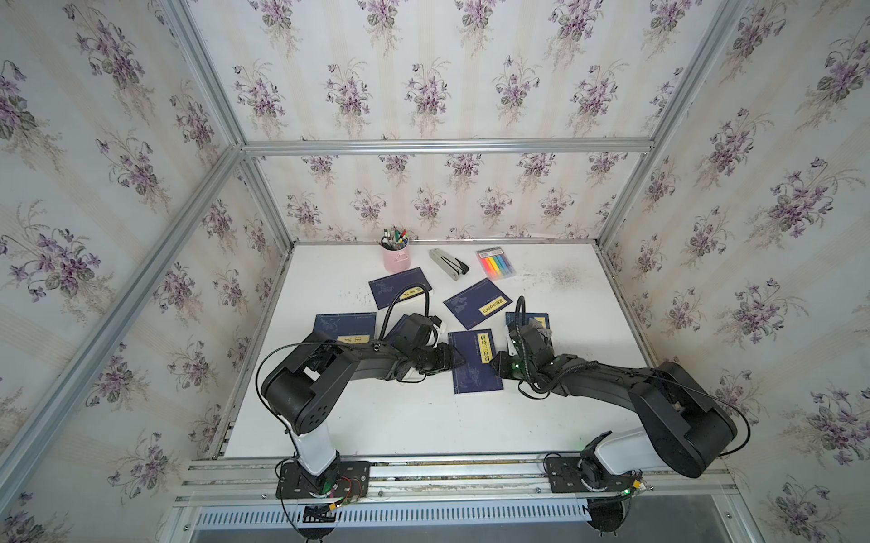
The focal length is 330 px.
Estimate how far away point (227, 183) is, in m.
0.870
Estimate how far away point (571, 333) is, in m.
0.983
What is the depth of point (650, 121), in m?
0.940
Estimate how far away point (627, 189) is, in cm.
109.5
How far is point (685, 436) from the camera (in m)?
0.438
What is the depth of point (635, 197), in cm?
109.4
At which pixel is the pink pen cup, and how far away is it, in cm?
(395, 261), 108.0 cm
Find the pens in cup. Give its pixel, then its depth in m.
(393, 240), 1.094 m
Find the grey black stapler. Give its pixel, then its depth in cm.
(451, 266), 113.5 cm
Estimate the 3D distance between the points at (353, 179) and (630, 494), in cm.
111.0
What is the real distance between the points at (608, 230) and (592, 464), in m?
0.838
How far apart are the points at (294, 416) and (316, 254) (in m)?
0.836
